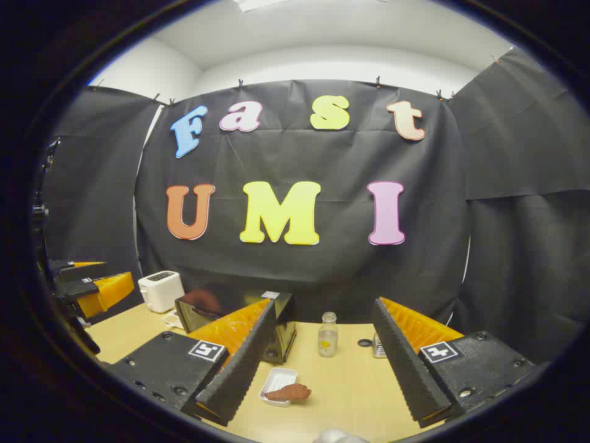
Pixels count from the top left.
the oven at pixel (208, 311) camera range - 0.49 m
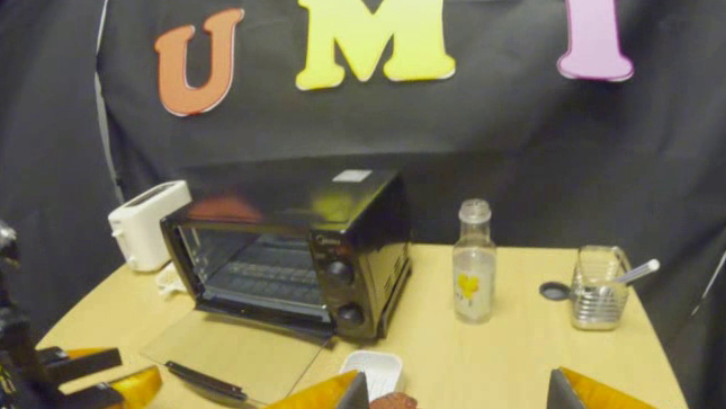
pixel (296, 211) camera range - 0.50 m
